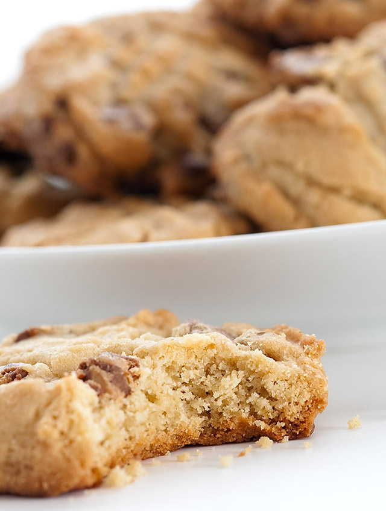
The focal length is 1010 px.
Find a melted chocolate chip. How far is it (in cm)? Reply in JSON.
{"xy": [109, 373], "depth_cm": 20.2}
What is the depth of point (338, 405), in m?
0.234
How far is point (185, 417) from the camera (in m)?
0.212
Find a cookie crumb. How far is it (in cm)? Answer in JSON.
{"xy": [118, 478], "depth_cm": 19.2}
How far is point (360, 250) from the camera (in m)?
0.250
